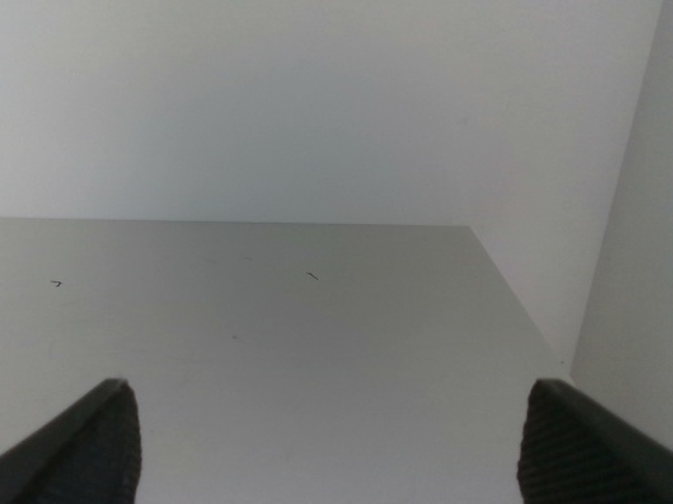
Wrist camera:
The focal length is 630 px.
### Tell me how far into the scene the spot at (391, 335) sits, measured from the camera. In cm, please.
About 48.4 centimetres.

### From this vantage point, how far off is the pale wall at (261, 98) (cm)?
About 61.2 centimetres.

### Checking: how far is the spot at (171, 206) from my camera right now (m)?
About 0.654 metres.

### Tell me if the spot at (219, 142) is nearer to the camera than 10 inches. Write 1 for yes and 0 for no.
0

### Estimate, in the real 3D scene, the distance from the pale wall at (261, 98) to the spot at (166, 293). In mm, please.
About 216 millimetres.

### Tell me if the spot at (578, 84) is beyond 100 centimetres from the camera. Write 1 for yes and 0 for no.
0

